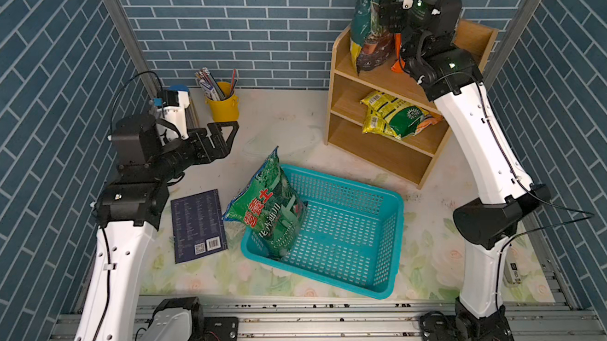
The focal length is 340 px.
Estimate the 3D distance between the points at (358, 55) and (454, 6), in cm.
30.3
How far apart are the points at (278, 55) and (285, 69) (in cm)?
6.0
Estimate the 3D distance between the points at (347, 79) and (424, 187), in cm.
41.4
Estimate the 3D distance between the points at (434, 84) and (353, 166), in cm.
56.6
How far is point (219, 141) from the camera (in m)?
0.61
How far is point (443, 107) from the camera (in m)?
0.53
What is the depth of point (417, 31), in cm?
52.8
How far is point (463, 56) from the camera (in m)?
0.53
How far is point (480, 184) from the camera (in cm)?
51.4
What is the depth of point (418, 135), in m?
0.88
